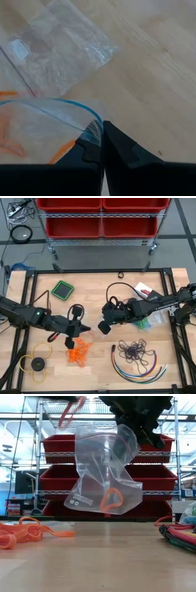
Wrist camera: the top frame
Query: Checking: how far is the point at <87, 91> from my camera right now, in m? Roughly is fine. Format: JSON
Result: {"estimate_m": 0.27}
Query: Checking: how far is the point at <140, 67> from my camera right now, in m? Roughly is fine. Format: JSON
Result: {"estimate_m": 0.27}
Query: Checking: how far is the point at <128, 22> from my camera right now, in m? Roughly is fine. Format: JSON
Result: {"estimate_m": 0.30}
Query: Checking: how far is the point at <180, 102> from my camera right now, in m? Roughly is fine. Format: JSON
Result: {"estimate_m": 0.25}
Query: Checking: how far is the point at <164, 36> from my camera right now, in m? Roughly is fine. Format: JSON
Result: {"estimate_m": 0.28}
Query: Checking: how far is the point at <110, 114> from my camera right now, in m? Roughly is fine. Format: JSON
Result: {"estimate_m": 0.25}
